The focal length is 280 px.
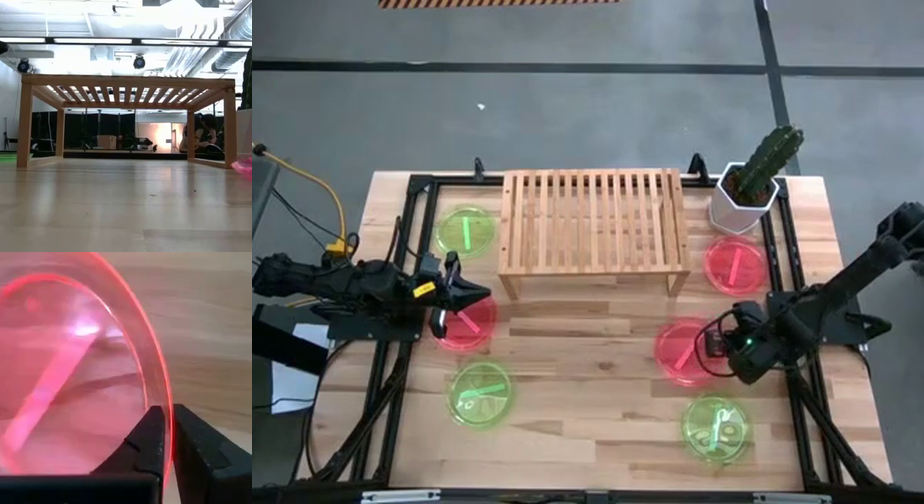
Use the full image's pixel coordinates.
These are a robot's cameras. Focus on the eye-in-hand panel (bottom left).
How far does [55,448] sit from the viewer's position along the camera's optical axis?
0.526 feet

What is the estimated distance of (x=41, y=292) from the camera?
0.15 metres

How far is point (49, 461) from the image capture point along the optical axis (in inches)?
6.40

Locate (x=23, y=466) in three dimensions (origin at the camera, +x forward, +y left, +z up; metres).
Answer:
(0.171, 0.062, -0.053)

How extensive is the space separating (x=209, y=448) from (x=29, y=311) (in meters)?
0.12

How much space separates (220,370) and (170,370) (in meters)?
0.02

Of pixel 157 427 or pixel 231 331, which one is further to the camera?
pixel 231 331

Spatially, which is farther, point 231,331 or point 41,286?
point 41,286

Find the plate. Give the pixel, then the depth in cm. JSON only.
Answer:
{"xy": [52, 386], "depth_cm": 15.5}

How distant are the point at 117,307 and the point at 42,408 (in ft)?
0.24

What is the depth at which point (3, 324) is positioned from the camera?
0.529 ft

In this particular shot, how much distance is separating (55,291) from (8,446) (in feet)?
0.33

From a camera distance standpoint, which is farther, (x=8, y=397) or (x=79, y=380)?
(x=8, y=397)

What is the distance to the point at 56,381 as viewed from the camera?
15.3 centimetres

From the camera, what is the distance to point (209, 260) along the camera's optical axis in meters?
0.12

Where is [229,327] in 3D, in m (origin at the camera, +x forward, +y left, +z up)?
(0.118, -0.045, 0.022)

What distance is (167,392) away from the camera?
13.3cm

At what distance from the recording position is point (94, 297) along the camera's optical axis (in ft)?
0.45
